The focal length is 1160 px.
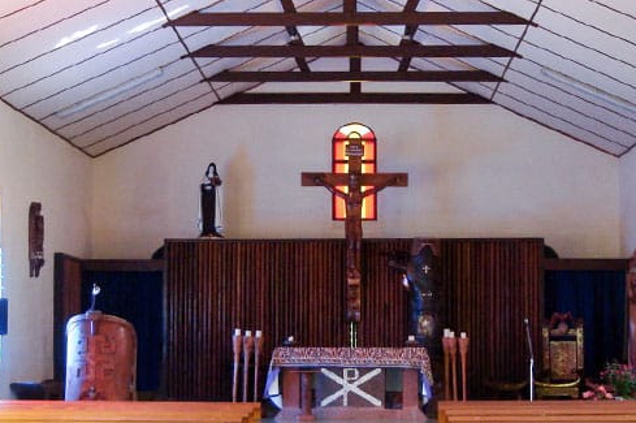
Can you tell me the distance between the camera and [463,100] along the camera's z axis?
17.9 m

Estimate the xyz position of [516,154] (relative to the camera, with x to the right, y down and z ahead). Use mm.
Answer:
(3044, -871, 17845)

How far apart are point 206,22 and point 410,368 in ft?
15.1

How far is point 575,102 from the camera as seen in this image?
15.6m

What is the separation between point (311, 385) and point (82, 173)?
5.86m

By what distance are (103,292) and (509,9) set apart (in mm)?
7774

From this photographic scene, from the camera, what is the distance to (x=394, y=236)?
1770 centimetres

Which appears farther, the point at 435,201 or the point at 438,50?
the point at 435,201

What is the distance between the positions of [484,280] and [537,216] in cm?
165

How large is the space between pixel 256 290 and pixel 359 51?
393 centimetres

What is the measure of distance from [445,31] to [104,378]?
22.5ft

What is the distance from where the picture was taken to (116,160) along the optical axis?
1812 cm

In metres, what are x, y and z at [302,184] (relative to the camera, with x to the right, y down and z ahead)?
(-0.21, -0.37, 16.00)

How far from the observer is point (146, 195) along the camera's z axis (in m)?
18.0

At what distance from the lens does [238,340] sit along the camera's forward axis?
15588mm

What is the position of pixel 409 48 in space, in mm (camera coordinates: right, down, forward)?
(1153, -2050, 14862)

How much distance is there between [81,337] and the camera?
11.0 m

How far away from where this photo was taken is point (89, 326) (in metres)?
11.0

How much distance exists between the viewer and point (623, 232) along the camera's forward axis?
17.3 metres

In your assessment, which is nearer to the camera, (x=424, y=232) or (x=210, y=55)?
(x=210, y=55)

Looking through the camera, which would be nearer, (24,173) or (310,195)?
(24,173)
